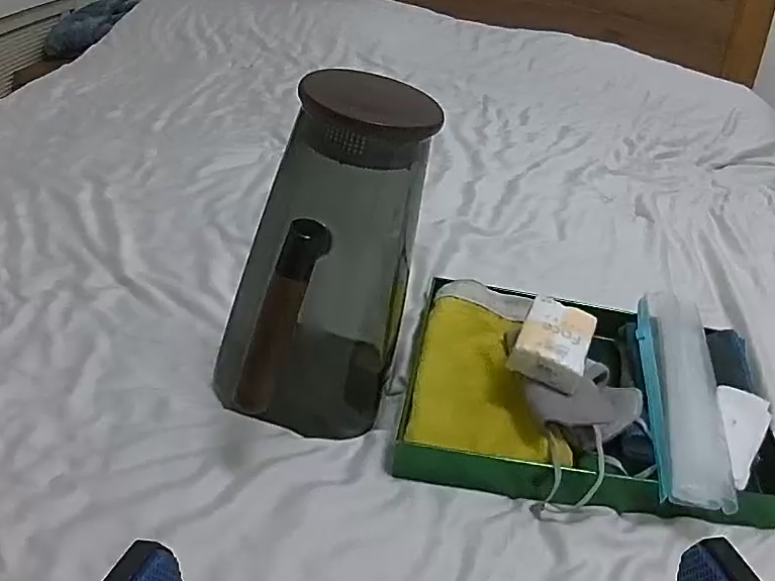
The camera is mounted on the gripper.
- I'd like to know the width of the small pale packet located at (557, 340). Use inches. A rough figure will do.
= 2
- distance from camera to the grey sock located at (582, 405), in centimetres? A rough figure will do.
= 41
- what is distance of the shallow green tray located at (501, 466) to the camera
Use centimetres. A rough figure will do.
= 38
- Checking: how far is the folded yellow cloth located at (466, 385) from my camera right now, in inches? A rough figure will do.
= 18
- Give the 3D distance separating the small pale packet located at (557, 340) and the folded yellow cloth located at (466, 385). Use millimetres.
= 73
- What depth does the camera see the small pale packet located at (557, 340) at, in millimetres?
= 421
